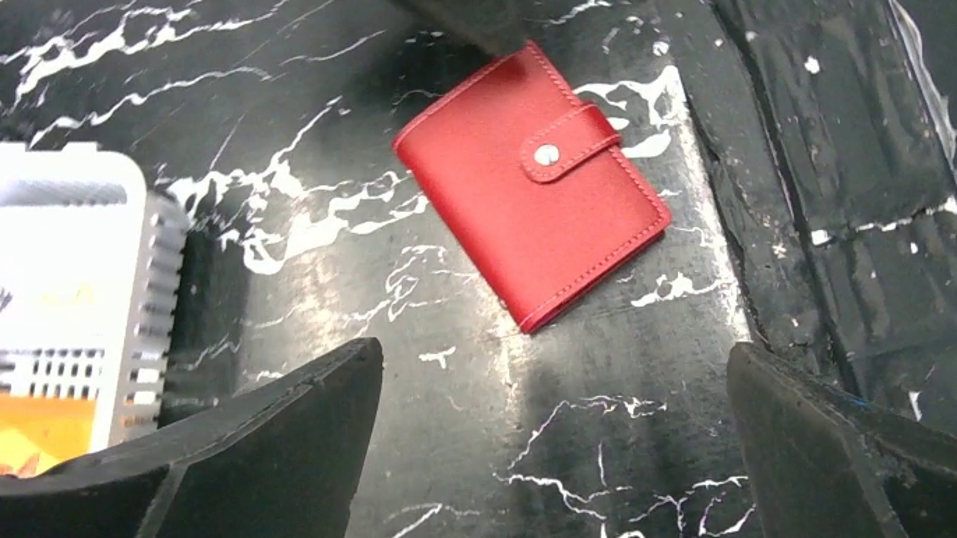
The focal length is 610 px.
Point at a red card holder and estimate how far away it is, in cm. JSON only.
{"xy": [548, 206], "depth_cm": 25.1}
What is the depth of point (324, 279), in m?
0.276
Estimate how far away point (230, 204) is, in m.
0.288
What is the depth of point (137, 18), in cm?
31.2
